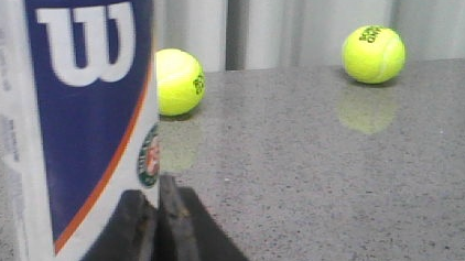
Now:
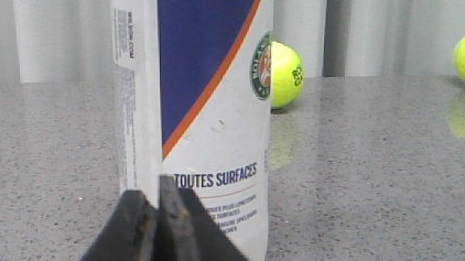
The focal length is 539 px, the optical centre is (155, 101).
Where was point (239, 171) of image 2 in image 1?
hidden
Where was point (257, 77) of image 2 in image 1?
[143, 171]
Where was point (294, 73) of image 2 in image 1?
[196, 82]
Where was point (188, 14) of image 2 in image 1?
[70, 127]
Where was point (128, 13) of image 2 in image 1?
[9, 120]
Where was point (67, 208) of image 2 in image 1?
out of view
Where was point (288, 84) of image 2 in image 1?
[190, 93]
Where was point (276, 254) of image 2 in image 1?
out of view
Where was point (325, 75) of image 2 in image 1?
[227, 68]
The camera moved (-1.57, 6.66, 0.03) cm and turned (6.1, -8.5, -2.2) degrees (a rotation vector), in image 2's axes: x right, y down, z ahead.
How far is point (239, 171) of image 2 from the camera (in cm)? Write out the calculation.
Same point in image 1: hidden, so can't triangulate
Estimated depth ≈ 24.2 cm
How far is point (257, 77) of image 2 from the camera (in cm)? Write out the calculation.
Same point in image 1: (143, 171)
Lens distortion: small
With the camera's turn undone = (143, 171) rotated by (-6.1, 8.5, 2.2) degrees = (220, 232)
Parallax in y = 232 - 77 = 155 px
Pixels from centre = 232 - 101 = 131 px
Depth = (focal length × move down - pixels from centre × move ahead) / parallax = (539 × 6.66 - 131 × 0.03) / 155 = (3589.74 - 3.93) / 155 = 3585.81 / 155 = 23.1 cm
